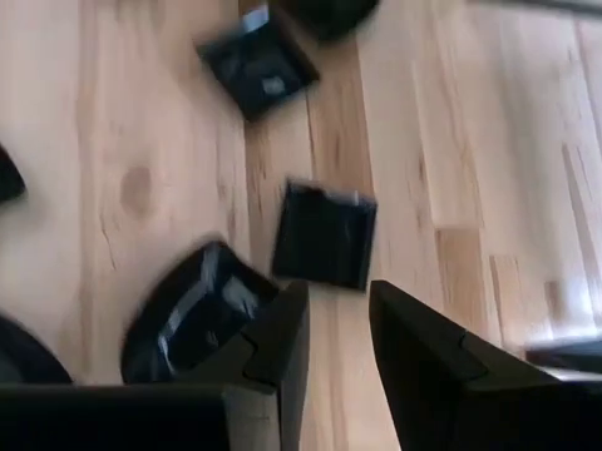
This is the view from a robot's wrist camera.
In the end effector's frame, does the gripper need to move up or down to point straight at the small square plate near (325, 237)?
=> It's down in the gripper's frame.
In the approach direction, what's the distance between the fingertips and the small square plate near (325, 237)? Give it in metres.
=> 0.139 meters more.
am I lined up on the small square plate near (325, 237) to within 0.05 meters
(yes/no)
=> Yes
